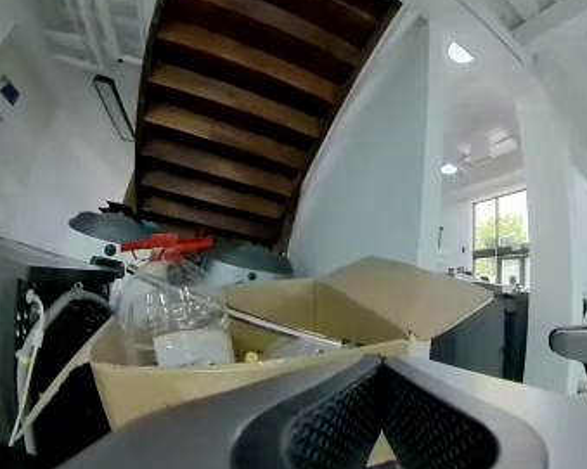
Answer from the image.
Depth estimate for pixel column 525, row 44, please. Answer in a sentence.

In camera coordinates, pixel column 525, row 44 has a depth of 88 cm.

Along the viewing direction, how far away is pixel column 201, row 189? Answer in a sentence.

The distance between the lens and pixel column 201, row 189 is 207 cm.

In this picture, how far from the camera is pixel column 575, row 85? Answer in a sentence.

Along the camera's viewing axis, pixel column 575, row 85 is 100 cm out.

what depth is pixel column 326, row 127 at
Answer in a sentence.

Looking through the camera, pixel column 326, row 127 is about 166 cm away.

What's the length of the vector from pixel column 373, row 123 to pixel column 302, row 90? Answer in a sentence.

The actual distance between pixel column 373, row 123 and pixel column 302, row 90 is close to 49 cm.

